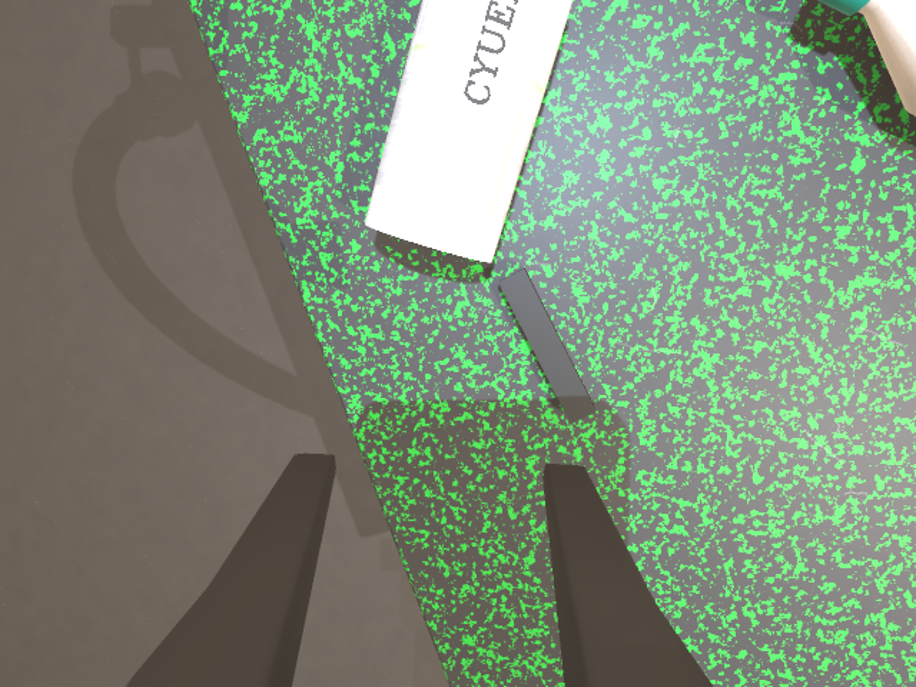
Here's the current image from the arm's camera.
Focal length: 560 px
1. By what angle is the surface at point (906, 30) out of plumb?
19°
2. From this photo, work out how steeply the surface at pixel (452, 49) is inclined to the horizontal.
11°
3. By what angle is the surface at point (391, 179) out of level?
37°
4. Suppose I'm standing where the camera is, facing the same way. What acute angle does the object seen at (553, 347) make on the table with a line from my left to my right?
62°
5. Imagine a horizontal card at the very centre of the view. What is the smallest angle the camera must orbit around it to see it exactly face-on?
13°
